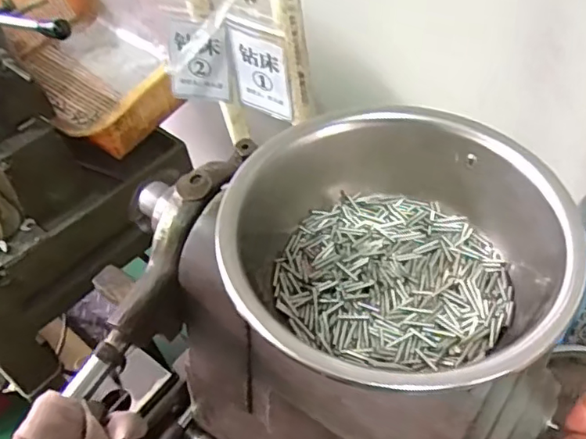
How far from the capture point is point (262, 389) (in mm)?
423

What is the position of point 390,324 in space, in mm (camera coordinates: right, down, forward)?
(54, 58, 316)

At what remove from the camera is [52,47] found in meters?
0.904

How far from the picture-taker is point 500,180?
0.344 metres

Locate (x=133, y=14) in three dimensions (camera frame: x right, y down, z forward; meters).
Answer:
(-0.260, -0.334, 0.932)

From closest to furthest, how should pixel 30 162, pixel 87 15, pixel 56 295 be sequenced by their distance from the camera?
pixel 30 162 → pixel 56 295 → pixel 87 15

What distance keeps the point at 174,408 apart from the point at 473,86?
0.553 metres

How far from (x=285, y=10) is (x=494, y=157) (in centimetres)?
22.3

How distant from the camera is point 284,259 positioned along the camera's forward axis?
13.70 inches

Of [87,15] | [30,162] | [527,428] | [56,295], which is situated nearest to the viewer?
[527,428]

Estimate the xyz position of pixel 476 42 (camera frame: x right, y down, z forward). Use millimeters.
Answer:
(235, -228, 735)

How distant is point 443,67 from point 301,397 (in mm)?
551

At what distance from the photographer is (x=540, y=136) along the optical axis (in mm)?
754

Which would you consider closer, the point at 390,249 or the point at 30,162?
the point at 390,249

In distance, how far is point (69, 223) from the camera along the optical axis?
74.1cm

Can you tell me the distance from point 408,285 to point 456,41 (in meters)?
0.525

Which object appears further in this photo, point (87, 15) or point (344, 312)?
point (87, 15)

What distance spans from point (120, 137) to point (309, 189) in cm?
49.2

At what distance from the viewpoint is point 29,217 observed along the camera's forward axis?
73.5 cm

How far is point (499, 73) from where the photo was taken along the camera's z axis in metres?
0.735

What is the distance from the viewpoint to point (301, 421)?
1.385 feet

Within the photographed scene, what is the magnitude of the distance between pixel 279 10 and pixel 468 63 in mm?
378

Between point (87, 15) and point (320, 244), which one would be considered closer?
point (320, 244)
